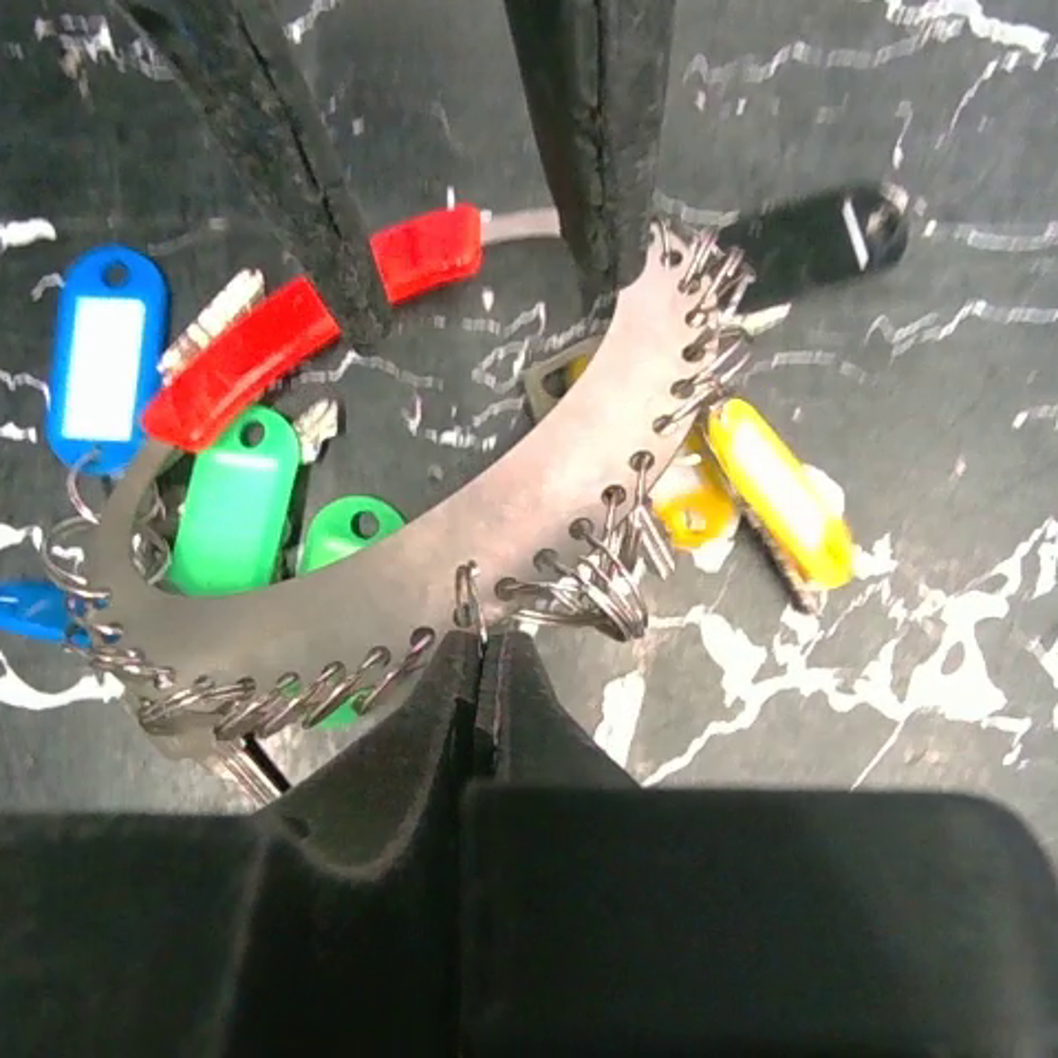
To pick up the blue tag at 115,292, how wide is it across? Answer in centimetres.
2cm

